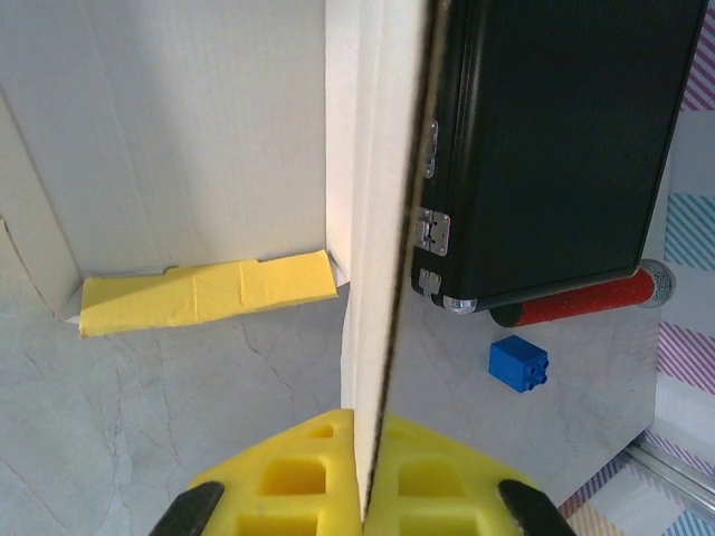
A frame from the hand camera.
width of the blue brick: 54 mm
depth of the black case: 262 mm
